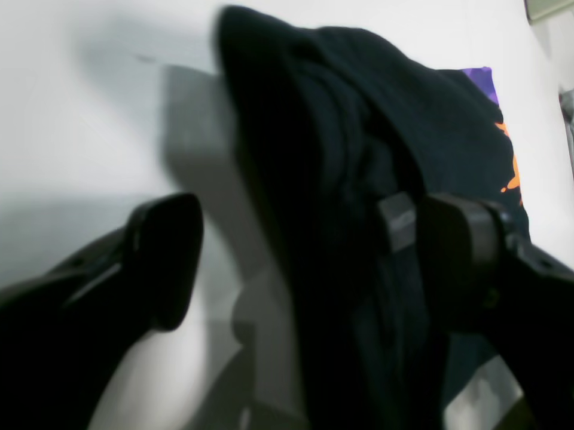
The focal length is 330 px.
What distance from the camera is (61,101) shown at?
0.118 meters

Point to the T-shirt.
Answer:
(344, 149)

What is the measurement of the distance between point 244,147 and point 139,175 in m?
0.043

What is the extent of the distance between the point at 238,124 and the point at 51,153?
0.066m

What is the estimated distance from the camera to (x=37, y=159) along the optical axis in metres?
0.113

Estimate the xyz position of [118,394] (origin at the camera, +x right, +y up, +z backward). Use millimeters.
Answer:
(-57, -62, -115)

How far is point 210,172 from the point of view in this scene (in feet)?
0.470

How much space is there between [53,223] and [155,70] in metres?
0.070

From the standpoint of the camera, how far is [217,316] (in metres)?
0.136

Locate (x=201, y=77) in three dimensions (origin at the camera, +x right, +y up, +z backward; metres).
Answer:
(-0.037, 0.060, -0.145)

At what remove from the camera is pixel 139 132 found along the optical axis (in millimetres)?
130

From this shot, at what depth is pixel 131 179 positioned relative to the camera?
12.6 cm

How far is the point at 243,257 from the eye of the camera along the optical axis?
14.6 centimetres

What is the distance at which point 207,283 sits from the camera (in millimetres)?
136
